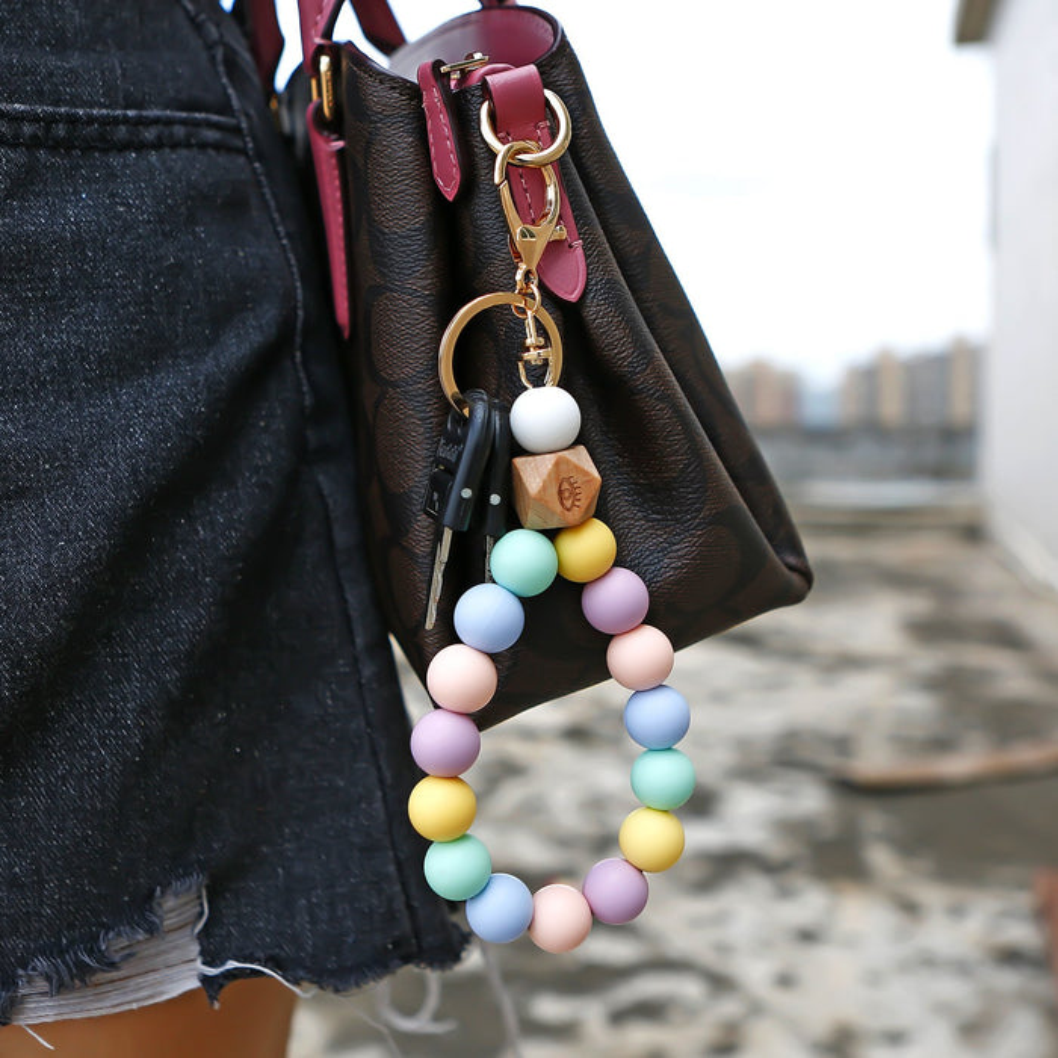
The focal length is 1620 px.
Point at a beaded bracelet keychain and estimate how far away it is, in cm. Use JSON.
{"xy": [499, 631], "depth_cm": 40.5}
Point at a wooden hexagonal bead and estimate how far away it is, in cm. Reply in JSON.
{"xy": [555, 488], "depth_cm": 40.3}
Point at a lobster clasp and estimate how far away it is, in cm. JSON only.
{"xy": [517, 227], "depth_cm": 40.1}
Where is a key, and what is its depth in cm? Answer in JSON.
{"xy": [460, 490], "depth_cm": 40.1}
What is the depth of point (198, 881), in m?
0.412
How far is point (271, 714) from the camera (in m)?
0.428
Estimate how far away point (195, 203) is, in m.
0.415
